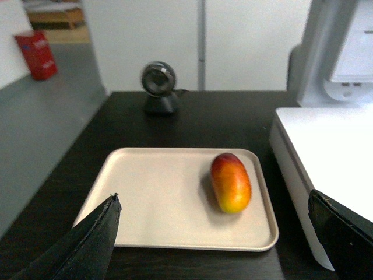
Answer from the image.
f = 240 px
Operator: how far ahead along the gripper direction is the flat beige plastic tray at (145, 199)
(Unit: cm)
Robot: 22.5
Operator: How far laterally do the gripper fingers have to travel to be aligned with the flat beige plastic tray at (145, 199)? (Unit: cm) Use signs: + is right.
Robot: -8.7
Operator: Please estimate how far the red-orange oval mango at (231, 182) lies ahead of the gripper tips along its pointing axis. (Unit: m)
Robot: 0.205
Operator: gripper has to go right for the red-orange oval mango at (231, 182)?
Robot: yes
